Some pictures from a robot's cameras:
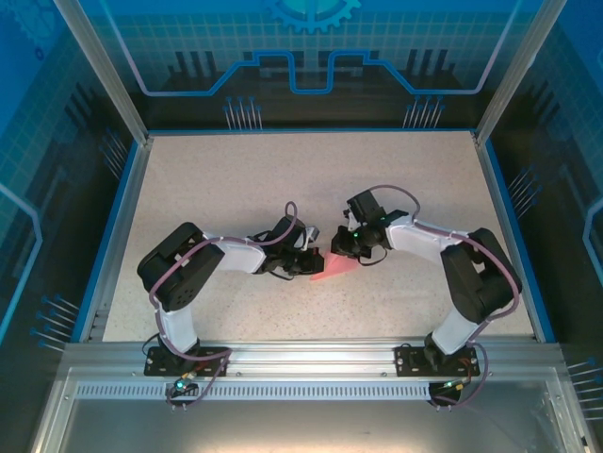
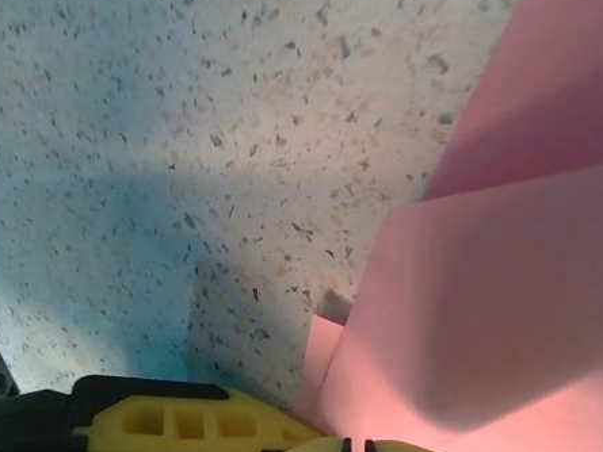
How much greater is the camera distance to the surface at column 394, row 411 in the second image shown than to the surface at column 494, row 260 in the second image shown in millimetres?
Around 23 mm, I think.
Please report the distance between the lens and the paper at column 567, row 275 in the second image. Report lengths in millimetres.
About 96 mm.
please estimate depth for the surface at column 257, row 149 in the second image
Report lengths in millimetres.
Somewhere near 137 mm.
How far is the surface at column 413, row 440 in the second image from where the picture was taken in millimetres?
Roughly 126 mm.
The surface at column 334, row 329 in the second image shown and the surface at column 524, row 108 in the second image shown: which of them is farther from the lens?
The surface at column 334, row 329 in the second image shown lies farther out.
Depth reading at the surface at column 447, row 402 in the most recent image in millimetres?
Somewhere near 118 mm.
